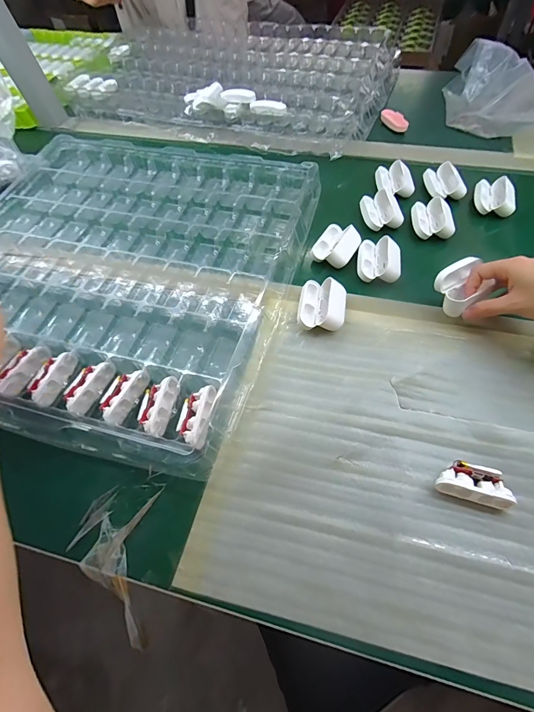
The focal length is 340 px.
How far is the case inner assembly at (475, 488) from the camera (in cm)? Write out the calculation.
Opposite edges: (435, 479), (516, 502)
Real size ≈ 7.3 cm
Apparent size = √((516 - 435)² + (502 - 479)²) = 84 px
Depth = focal length × real size / apparent size = 340 × 7.3 / 84 = 29.5 cm
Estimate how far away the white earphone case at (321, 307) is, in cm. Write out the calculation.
Opposite edges: (330, 276), (330, 331)
Real size ≈ 6.4 cm
Apparent size = 331 - 276 = 55 px
Depth = focal length × real size / apparent size = 340 × 6.4 / 55 = 39.6 cm
